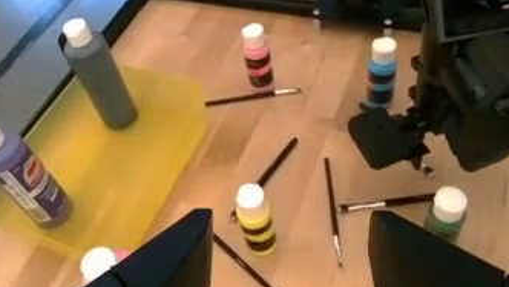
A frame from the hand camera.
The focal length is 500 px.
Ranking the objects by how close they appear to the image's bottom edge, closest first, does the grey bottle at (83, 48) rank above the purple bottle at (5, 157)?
No.
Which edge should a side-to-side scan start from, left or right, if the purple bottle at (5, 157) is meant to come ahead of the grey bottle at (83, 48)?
Left.
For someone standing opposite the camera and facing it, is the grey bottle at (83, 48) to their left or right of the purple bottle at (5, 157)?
Left.
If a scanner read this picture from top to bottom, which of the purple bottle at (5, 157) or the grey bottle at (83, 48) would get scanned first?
The grey bottle.
